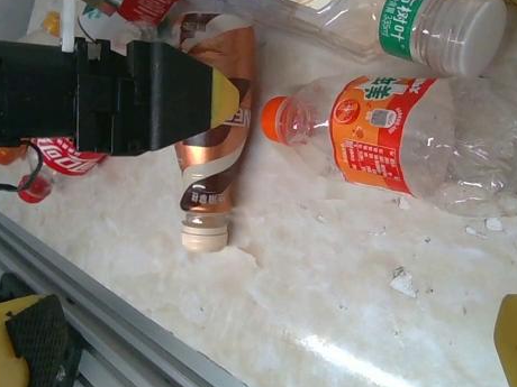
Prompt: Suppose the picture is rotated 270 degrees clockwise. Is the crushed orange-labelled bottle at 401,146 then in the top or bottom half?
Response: top

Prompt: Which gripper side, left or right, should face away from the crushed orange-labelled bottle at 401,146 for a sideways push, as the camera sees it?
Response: left

